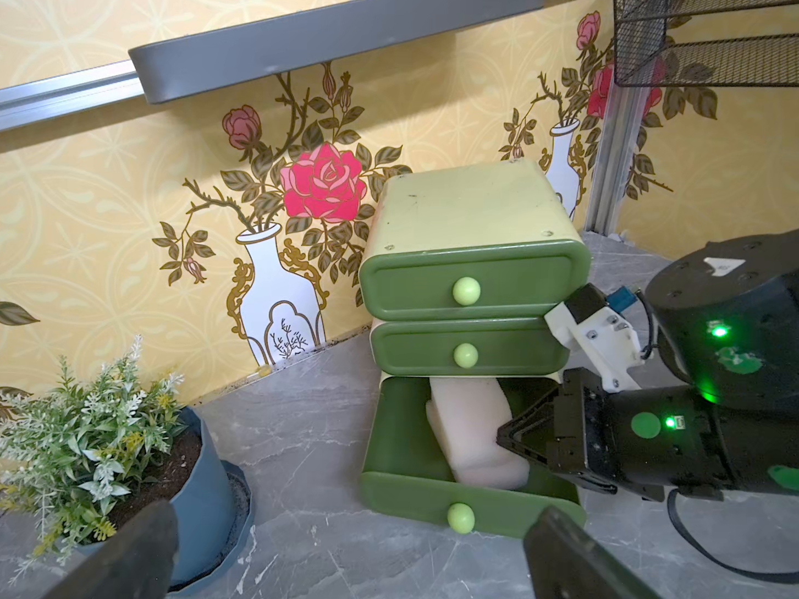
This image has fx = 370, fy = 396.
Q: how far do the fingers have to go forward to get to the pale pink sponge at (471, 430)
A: Still 8.3 inches.
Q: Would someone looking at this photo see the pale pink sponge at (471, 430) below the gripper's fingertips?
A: No.
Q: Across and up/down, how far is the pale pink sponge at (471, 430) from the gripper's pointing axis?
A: It's 4.8 inches right and 6.5 inches down.
